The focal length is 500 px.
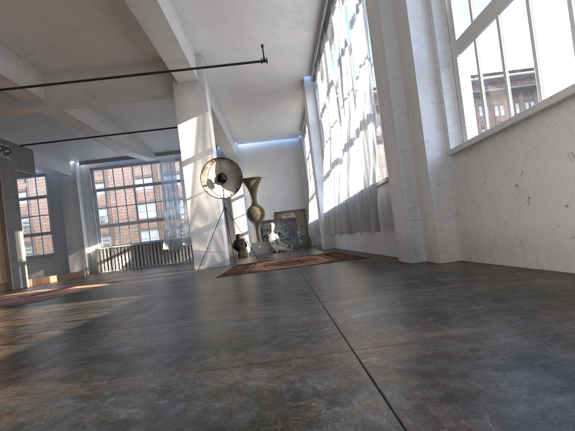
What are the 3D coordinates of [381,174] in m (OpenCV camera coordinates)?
(0.90, -0.65, 6.17)

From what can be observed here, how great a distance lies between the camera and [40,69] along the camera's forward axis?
9.03m

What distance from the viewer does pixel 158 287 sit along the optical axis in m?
5.34

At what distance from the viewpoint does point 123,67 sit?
30.6 feet

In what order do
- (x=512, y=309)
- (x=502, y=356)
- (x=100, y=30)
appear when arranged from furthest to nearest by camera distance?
(x=100, y=30) > (x=512, y=309) > (x=502, y=356)

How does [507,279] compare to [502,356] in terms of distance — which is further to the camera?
[507,279]

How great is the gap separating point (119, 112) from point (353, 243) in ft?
24.1

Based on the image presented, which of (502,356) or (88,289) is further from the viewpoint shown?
(88,289)

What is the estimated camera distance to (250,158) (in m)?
18.2

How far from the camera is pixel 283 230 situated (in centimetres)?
1796

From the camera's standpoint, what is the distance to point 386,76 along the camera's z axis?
4.38 metres

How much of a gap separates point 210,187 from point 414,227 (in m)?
5.20

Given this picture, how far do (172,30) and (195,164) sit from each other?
8.90ft

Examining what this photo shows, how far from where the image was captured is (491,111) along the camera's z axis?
335 cm

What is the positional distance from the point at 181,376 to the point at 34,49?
8.64 metres

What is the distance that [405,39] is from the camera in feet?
13.5

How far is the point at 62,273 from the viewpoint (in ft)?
57.9

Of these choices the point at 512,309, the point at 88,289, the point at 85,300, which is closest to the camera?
the point at 512,309

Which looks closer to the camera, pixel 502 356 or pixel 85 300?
pixel 502 356

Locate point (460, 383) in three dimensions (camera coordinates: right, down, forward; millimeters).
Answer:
(314, 325, 1030)

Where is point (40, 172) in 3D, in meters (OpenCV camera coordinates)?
(-9.56, -1.92, 17.70)

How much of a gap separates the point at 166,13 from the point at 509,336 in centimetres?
665

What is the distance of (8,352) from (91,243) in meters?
16.8
